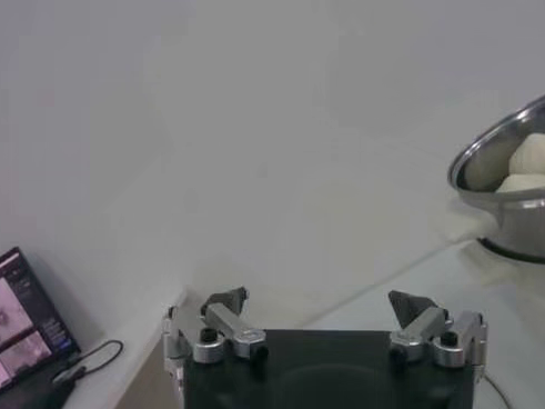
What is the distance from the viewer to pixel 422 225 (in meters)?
0.696

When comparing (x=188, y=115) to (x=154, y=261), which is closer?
(x=188, y=115)

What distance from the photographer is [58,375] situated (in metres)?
0.737

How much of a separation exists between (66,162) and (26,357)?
16.76 inches

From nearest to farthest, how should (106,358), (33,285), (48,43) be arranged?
(106,358) → (48,43) → (33,285)

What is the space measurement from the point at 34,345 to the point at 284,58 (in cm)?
77.7

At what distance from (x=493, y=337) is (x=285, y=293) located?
399 mm

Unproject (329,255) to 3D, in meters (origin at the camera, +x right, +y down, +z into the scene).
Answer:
(0.115, 0.101, 0.728)

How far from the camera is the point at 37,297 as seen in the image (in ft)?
2.585

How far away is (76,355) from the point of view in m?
0.787

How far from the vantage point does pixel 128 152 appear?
73.7 cm

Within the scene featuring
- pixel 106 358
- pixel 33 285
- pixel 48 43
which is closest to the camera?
pixel 106 358

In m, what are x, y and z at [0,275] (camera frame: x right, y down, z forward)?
(-0.557, 0.145, 0.795)

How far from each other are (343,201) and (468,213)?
353 mm

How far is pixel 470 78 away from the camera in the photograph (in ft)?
2.086

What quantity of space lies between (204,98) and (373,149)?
32.9 cm

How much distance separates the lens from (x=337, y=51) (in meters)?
0.651

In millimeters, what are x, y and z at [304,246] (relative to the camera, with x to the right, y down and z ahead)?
(66, 83, 731)

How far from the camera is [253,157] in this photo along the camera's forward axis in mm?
707

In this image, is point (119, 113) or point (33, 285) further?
point (33, 285)

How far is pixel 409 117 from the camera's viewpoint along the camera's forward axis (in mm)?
660

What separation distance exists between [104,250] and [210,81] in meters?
0.409

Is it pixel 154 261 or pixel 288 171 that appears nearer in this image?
pixel 288 171
